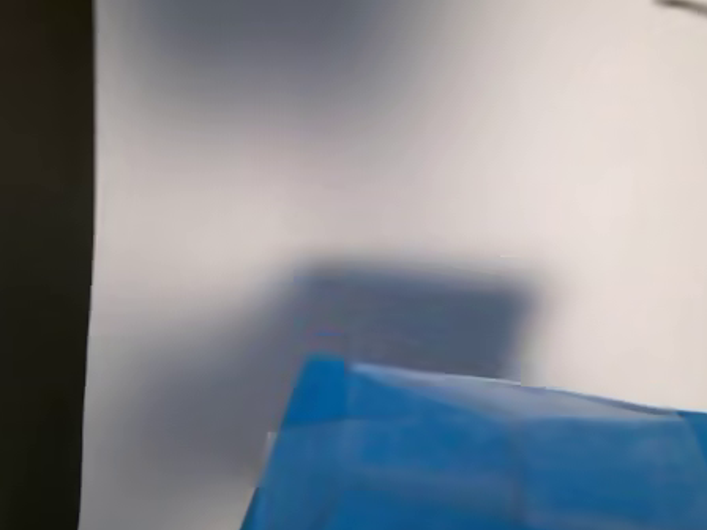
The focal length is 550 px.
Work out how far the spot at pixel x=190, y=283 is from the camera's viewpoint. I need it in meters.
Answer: I'd estimate 0.123 meters.
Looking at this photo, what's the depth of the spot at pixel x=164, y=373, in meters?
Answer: Around 0.132 meters.
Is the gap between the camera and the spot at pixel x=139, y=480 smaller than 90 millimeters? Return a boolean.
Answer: false
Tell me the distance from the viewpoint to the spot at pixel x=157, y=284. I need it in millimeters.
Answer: That's 122 millimeters.
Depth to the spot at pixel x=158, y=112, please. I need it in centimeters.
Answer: About 10.6 centimeters from the camera.
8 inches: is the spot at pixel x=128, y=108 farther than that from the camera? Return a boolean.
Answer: false
